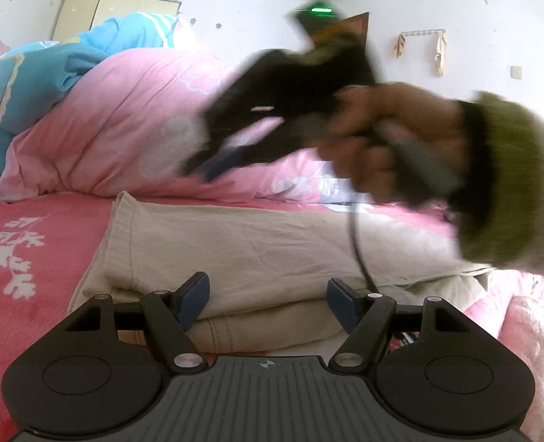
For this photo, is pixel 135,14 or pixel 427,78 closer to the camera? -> Pixel 135,14.
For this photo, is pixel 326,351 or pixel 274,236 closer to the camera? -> Pixel 326,351.
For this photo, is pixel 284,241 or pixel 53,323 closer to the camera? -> Pixel 53,323.
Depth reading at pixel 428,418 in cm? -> 3.7 centimetres.
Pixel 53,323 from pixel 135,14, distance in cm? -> 49.3 centimetres.
